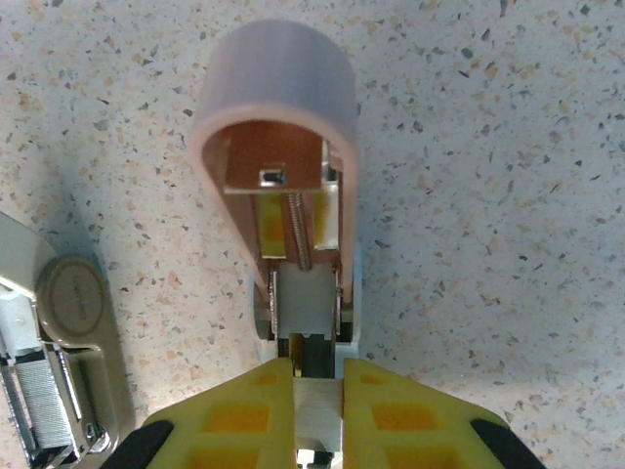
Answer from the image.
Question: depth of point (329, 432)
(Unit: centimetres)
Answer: 8.8cm

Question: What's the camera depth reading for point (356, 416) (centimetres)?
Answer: 6.4cm

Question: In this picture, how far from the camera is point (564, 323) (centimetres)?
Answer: 10.9cm

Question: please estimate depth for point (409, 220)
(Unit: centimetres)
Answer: 11.1cm

